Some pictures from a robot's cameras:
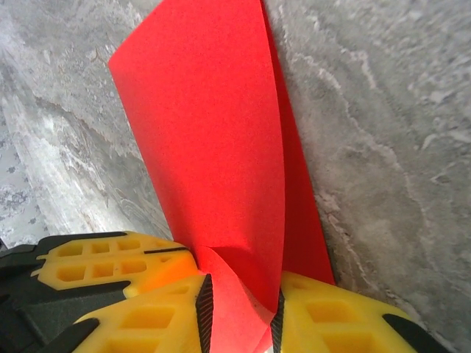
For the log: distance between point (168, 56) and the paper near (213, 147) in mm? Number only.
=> 37
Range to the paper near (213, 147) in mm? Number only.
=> 102
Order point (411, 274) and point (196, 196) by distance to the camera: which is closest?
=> point (411, 274)
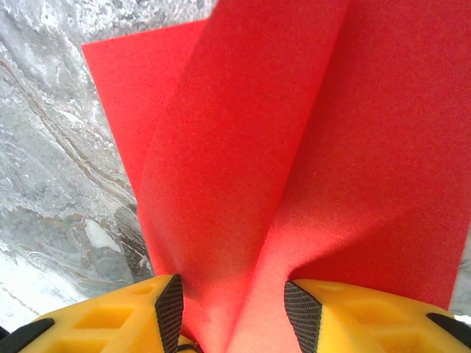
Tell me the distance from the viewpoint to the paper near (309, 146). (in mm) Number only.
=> 65
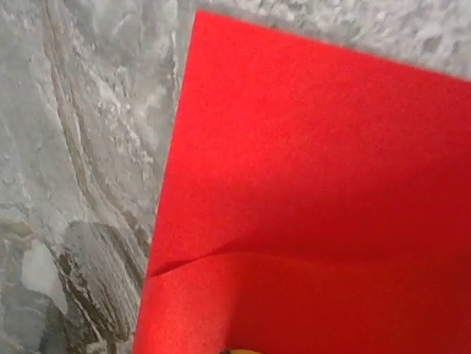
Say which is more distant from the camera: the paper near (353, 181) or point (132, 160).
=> point (132, 160)
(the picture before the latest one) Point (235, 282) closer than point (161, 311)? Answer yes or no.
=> no
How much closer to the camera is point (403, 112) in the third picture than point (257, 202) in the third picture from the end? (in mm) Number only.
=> 28
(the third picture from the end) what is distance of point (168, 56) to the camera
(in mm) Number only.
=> 103
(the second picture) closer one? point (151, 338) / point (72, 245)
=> point (151, 338)
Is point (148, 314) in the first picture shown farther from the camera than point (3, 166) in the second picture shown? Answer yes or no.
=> no
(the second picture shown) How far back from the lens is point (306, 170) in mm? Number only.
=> 68
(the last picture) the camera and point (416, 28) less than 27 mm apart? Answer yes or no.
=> no
